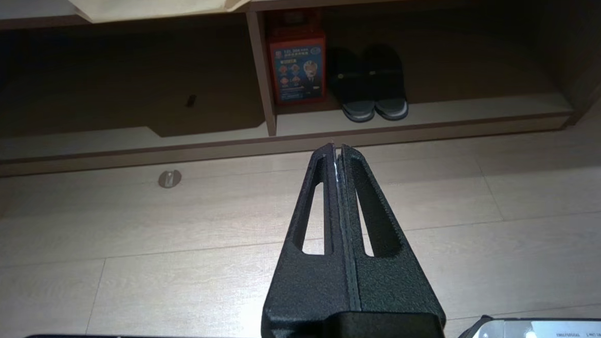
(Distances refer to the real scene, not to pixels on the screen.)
Between the spot at (174, 191) and the spot at (17, 45), the distance is 74.6 centimetres.
Looking at the spot at (174, 191) and the spot at (347, 8), the camera sits closer to the spot at (174, 191).
The estimated distance from the spot at (202, 42) to the spot at (347, 8) is 48.7 centimetres.
